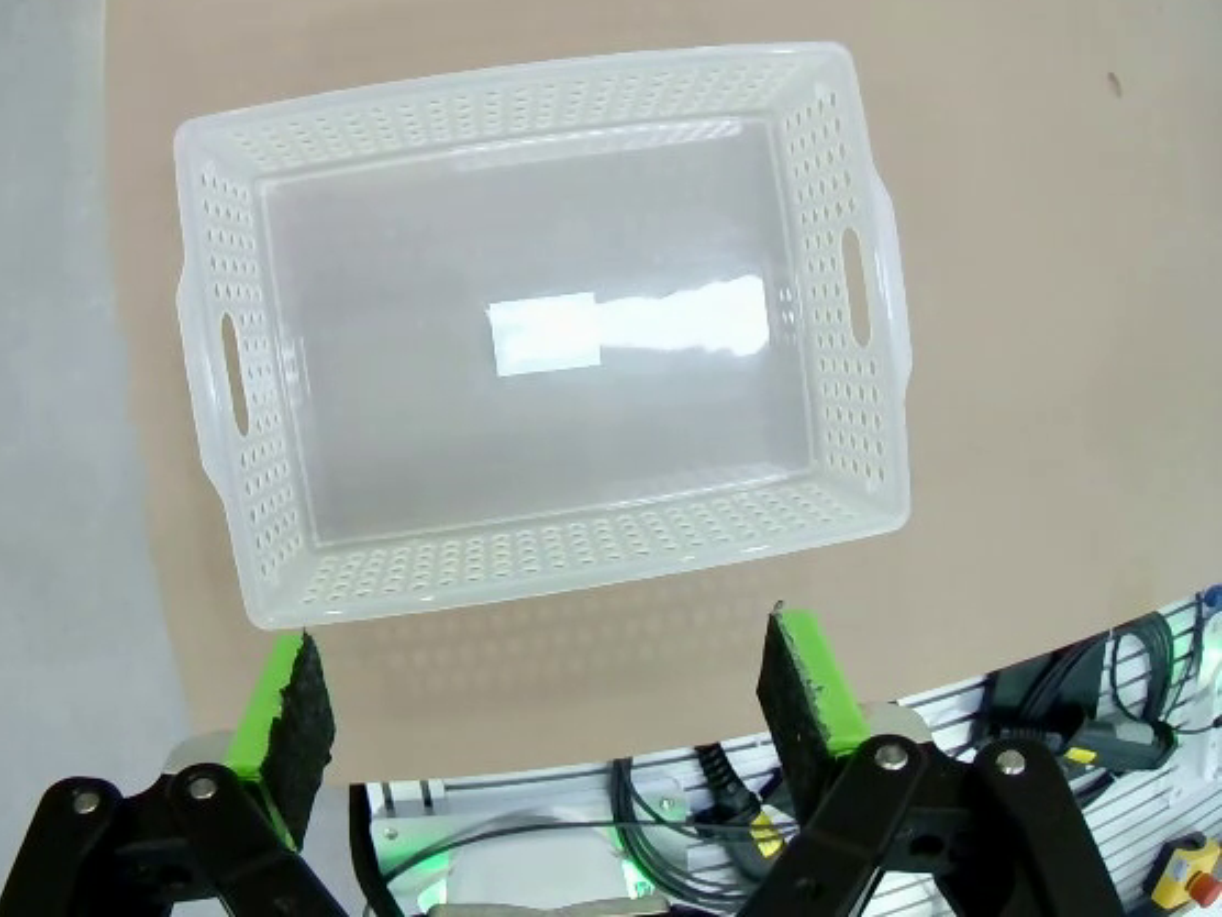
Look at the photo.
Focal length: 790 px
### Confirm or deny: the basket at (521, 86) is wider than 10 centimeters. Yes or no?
yes

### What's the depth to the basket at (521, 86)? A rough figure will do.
0.31 meters

